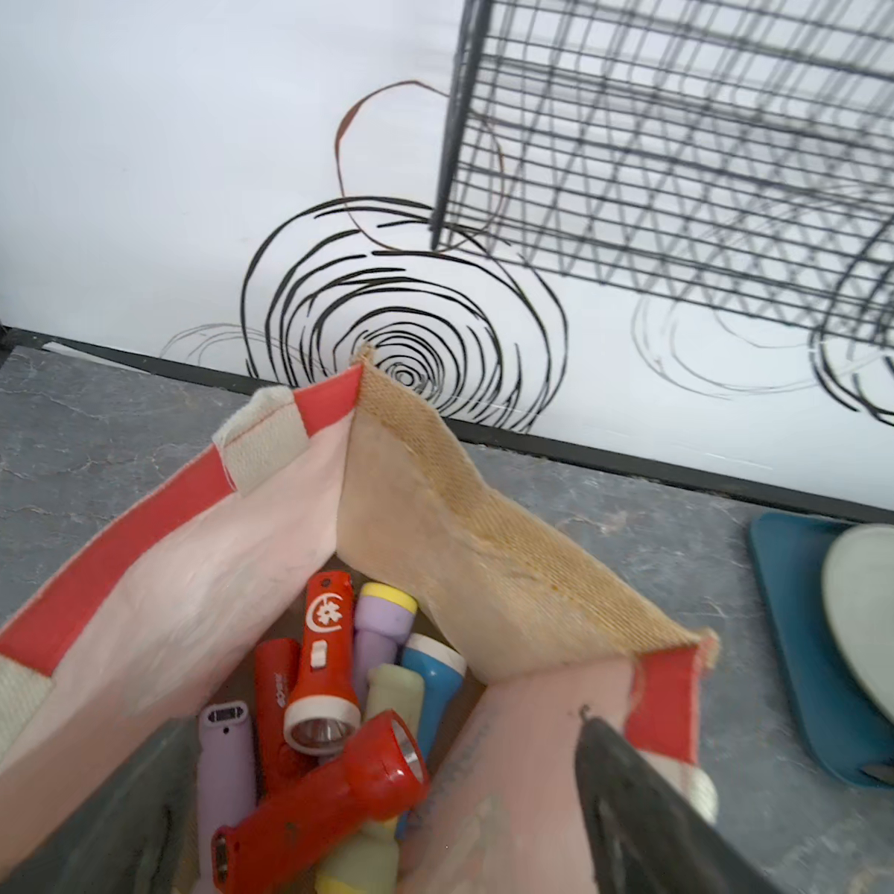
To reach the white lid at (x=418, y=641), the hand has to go right.
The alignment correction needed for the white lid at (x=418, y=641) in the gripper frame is 2 centimetres right and 19 centimetres down.
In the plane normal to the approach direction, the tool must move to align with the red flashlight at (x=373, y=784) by 1 centimetre left and 17 centimetres down.
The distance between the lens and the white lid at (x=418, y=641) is 36 centimetres.
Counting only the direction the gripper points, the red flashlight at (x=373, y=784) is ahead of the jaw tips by 9 centimetres.
